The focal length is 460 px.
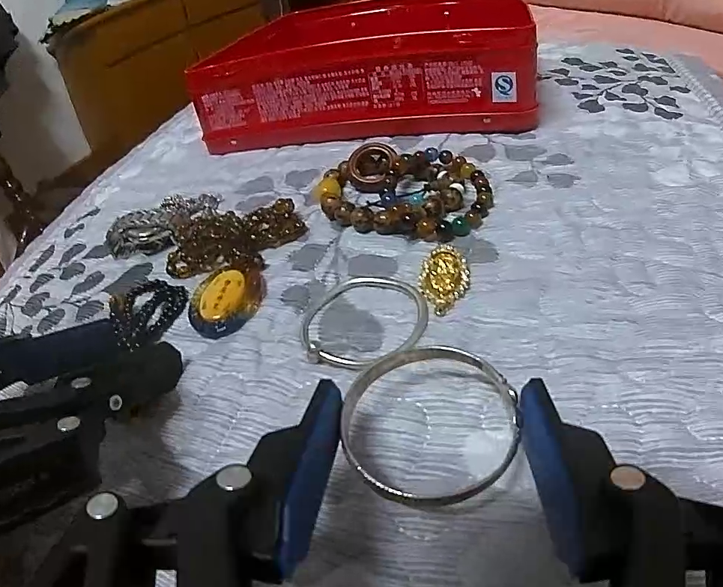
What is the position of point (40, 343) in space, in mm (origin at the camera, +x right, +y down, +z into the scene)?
(-135, 21, 157)

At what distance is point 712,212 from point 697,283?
0.059 metres

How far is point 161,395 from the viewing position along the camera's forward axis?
0.164 meters

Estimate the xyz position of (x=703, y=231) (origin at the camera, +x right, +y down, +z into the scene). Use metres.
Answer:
(0.155, -0.028, 0.167)

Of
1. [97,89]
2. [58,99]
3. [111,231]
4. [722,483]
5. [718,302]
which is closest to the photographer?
[722,483]

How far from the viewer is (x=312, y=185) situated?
0.860 feet

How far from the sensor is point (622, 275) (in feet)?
0.527

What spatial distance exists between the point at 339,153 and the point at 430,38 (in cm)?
9.2

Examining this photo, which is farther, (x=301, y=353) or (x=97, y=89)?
(x=97, y=89)

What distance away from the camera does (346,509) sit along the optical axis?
0.119m

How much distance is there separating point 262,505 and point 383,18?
47.9 centimetres

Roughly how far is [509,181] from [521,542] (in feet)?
0.581

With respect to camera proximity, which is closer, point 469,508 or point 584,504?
point 584,504

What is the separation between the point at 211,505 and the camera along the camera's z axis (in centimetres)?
7.0

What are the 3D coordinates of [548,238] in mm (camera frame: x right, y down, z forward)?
(80, -24, 186)

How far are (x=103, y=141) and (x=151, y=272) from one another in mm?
1734

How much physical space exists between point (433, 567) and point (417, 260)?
0.409 ft

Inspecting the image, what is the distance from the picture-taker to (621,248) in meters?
0.172

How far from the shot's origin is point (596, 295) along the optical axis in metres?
0.157

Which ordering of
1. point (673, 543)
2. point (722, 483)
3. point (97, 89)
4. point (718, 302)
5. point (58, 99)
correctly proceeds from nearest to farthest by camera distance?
1. point (673, 543)
2. point (722, 483)
3. point (718, 302)
4. point (97, 89)
5. point (58, 99)

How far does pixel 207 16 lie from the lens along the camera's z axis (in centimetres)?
147.9

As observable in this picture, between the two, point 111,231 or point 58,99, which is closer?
point 111,231

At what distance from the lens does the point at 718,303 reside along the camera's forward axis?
0.451 feet
